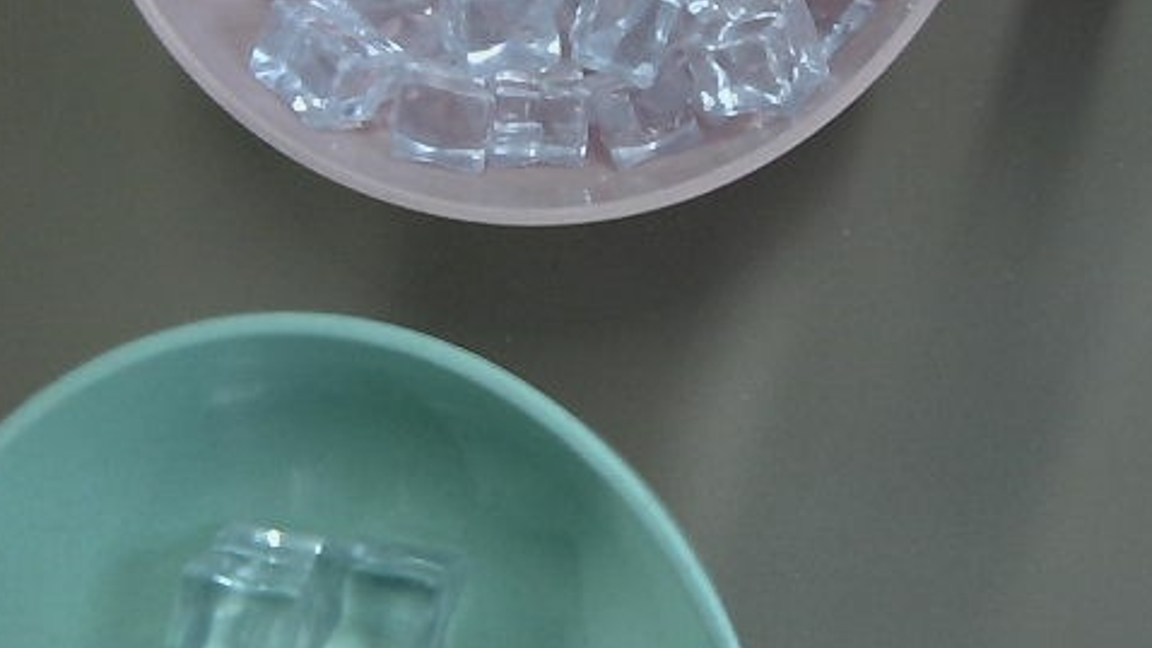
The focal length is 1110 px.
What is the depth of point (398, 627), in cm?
18.7
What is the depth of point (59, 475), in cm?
17.2
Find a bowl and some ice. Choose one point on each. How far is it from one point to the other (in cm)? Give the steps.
Bowl: at (341, 427), depth ≈ 18.4 cm
Ice: at (234, 627), depth ≈ 18.1 cm
Gap in the image plane ≈ 3.6 cm
Depth gap = 18.4 − 18.1 = 0.3 cm
Total distance = √(gap in the image plane² + depth gap²) = √(3.6² + 0.3²) = 3.6 cm
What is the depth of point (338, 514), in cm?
18.7
